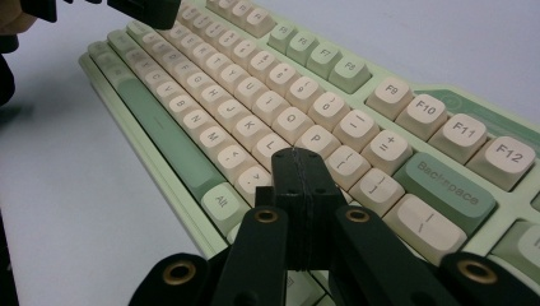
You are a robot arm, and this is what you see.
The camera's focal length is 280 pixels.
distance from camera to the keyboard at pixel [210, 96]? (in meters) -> Approx. 0.172 m
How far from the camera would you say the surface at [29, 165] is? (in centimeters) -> Approx. 20.4 cm
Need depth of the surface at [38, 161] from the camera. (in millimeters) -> Approx. 204 mm
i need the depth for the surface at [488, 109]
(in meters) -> Approx. 0.136 m
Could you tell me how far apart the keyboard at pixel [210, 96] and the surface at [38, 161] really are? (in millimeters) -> Approx. 145 mm
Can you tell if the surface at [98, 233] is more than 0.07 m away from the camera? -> Yes
